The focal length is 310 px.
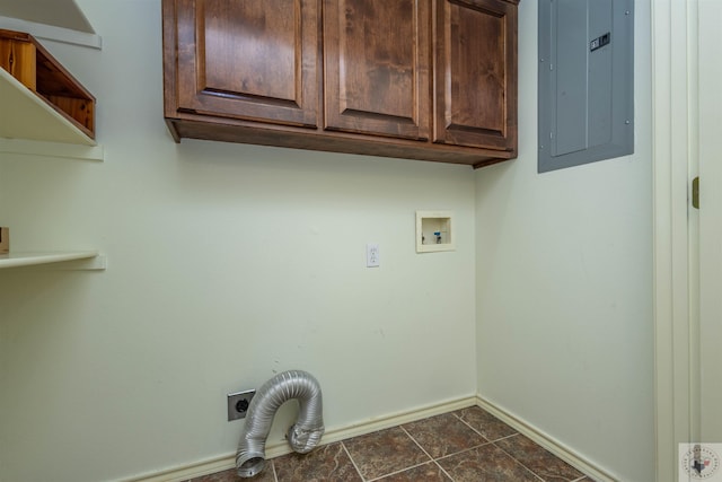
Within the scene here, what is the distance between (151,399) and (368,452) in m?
0.97

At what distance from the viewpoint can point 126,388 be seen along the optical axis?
1.24m

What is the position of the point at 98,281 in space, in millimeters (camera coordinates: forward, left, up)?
(1208, 1009, -156)

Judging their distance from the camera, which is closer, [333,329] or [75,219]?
[75,219]

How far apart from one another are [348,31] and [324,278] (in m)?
1.05

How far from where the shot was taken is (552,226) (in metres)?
1.43

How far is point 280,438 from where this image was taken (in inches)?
57.1

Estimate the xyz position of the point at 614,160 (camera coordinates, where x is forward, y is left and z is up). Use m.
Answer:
(1.19, -0.96, 0.30)

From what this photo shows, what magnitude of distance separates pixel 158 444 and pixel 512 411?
1.67 m

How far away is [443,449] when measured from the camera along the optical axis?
4.82 ft

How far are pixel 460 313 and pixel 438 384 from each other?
0.42 m

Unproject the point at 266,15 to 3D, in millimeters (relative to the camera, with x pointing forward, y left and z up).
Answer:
(1104, 331, 793)

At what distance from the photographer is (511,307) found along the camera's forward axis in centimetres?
165

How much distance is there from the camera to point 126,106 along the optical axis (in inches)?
47.9

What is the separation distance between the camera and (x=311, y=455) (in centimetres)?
144

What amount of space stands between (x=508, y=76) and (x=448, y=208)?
70 cm

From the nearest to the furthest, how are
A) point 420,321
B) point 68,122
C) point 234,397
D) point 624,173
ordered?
point 68,122 < point 624,173 < point 234,397 < point 420,321

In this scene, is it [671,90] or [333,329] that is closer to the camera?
[671,90]

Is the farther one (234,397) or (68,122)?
(234,397)

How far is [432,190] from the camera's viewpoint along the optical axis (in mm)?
1748

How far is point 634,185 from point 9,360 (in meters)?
2.34

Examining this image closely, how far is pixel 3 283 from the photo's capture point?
1.12 m

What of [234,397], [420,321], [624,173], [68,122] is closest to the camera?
[68,122]
